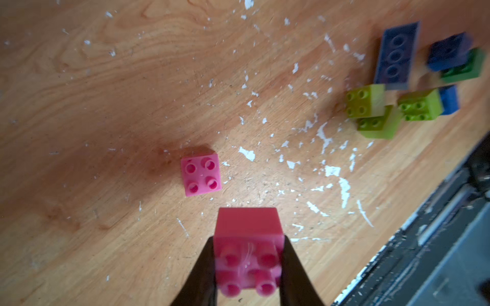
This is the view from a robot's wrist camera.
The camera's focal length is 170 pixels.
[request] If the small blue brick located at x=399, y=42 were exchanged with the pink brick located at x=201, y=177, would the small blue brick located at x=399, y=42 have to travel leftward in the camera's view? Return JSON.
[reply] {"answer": "yes"}
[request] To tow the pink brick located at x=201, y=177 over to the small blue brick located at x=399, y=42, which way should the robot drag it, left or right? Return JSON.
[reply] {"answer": "right"}
